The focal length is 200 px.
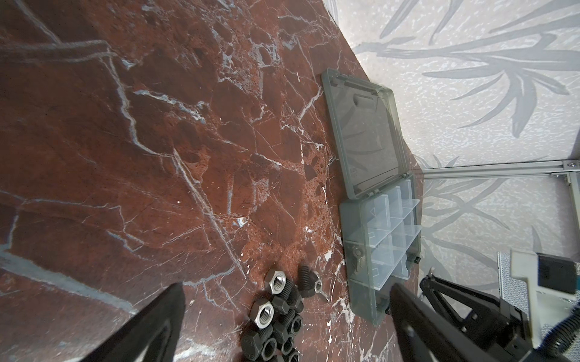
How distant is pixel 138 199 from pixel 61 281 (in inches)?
2.36

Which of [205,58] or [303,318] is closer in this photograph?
[205,58]

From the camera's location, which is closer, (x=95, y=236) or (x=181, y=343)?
(x=95, y=236)

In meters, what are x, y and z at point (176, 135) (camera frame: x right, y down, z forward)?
(-0.098, -0.037, 0.176)

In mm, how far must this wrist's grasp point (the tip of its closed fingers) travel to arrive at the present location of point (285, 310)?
161

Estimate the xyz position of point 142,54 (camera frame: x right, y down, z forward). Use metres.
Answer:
(-0.116, -0.093, 0.160)

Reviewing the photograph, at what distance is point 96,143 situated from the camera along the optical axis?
0.458 ft

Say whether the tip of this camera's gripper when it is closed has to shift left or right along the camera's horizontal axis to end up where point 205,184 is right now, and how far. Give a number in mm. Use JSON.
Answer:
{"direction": "left", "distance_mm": 79}

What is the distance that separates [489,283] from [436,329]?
827mm

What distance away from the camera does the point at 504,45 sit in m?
0.376

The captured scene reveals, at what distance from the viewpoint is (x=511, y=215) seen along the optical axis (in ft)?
2.103

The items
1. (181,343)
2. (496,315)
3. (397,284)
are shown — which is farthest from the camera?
(496,315)

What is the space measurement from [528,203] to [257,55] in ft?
2.933

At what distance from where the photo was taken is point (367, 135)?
1.417 ft

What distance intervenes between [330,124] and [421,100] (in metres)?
0.345

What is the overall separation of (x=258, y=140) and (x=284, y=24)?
160 mm

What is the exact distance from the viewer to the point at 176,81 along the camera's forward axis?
0.177m

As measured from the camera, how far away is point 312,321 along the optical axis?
29.5 cm

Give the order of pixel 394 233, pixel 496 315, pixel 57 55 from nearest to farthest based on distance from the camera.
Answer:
1. pixel 57 55
2. pixel 496 315
3. pixel 394 233

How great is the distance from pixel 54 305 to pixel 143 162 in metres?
0.097

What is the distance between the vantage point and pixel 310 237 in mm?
297

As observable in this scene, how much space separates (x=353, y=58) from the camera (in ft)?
1.345

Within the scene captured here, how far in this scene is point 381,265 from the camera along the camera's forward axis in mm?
342

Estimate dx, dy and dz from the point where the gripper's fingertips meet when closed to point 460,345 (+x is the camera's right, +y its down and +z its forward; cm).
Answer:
(5.2, -0.4, -3.3)

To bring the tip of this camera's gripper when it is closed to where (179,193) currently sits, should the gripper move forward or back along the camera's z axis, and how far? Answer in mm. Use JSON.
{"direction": "forward", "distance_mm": 82}

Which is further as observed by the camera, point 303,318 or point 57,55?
point 303,318

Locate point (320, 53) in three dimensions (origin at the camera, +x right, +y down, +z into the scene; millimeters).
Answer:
(51, -194, 331)
